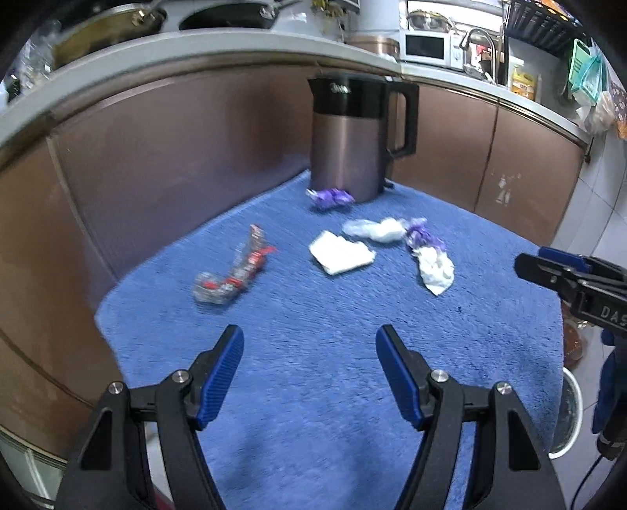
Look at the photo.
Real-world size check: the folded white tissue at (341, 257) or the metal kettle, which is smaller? The folded white tissue.
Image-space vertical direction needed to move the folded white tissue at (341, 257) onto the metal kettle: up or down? Up.
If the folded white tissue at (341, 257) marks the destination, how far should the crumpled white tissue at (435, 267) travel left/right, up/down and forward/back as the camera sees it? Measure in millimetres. 118 millimetres to the left / 12 millimetres up / 28 millimetres forward.
